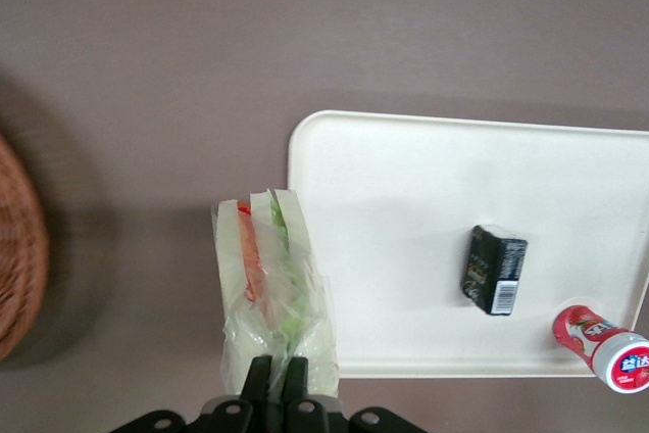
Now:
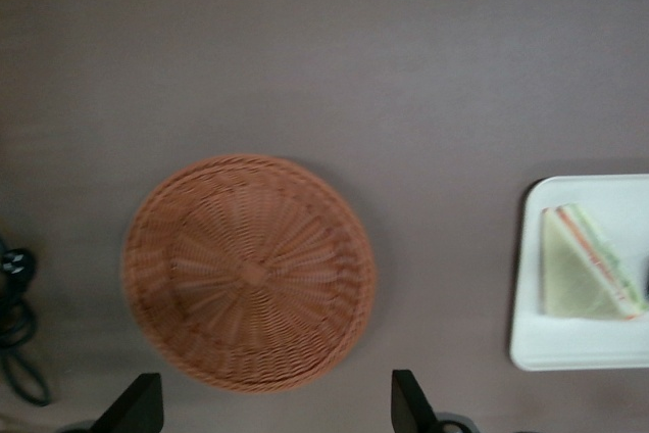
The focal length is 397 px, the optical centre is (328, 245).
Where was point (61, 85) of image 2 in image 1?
out of view
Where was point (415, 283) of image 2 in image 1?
[150, 252]
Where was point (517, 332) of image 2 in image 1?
hidden
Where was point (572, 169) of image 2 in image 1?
[359, 105]
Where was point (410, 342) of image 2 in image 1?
[152, 333]
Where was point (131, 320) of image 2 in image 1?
out of view
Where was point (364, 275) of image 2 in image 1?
[25, 230]
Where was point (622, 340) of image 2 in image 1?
[434, 342]
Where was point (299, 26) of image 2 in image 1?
out of view
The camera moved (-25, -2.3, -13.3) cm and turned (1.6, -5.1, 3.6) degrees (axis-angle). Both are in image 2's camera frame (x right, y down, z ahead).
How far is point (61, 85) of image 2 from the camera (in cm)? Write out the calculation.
In image 1: out of view, so can't triangulate
Depth: about 45.5 cm
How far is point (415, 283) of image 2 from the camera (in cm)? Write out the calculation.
In image 1: (150, 252)
Lens distortion: small
Corrected for the turn = (150, 252) rotated by (-1.6, 5.1, -3.6) degrees = (192, 272)
Disparity in x = 192 - 415 = -223 px
Pixels from centre = 192 - 328 = -136 px
Depth = (focal length * move right - pixels from centre * move ahead) / disparity = (397 * (-25) - (-136) * (-13.3)) / (-223) = (-9925 - 1808.8) / (-223) = -11733.8 / (-223) = 52.6 cm
